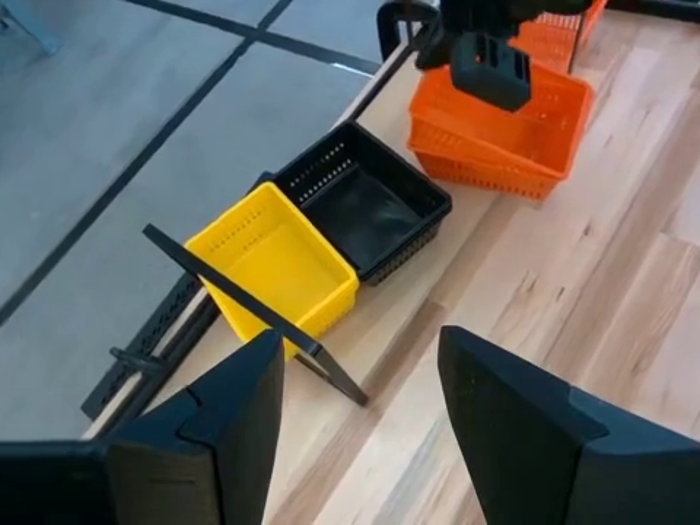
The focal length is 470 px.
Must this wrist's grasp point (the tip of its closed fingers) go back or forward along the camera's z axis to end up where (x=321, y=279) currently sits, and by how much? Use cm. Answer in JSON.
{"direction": "forward", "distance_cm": 37.6}

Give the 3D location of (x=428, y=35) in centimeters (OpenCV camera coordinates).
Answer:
(6.4, -18.9, 39.9)

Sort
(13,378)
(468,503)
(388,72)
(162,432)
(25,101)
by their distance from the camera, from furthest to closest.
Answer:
(25,101), (13,378), (388,72), (468,503), (162,432)

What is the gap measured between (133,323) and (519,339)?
1.47m

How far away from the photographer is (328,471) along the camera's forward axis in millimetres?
452

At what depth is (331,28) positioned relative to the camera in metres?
2.10

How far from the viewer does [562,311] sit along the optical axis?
47.8 cm

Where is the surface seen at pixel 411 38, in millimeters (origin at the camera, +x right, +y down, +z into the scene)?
(86, -316, 675)

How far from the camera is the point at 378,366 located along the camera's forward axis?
489 mm

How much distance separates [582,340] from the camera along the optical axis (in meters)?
0.46

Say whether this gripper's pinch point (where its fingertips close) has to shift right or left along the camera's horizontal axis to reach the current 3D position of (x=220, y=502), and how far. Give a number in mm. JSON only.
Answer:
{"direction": "left", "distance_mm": 19}

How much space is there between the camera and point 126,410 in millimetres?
508

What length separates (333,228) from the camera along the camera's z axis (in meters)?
0.55

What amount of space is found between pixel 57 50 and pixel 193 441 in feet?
10.56

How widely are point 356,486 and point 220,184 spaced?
5.077 feet

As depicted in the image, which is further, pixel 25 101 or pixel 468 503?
pixel 25 101

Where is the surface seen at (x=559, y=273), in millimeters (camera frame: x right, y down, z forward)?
(213, 11, 497)

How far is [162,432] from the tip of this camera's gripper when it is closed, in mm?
57

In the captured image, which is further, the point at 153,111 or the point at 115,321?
the point at 153,111

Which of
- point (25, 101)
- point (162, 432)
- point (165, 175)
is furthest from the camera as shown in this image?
point (25, 101)

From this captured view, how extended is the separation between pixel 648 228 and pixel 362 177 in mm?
303

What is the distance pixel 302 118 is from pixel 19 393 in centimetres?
145.1

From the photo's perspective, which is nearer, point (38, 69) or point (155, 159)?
point (155, 159)

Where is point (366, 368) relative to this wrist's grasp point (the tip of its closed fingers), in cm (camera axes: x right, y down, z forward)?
(1.4, 8.7, 37.3)

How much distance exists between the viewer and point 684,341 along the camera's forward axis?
44.3 cm

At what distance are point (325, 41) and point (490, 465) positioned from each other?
2.23 meters

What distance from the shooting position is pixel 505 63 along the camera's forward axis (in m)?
0.31
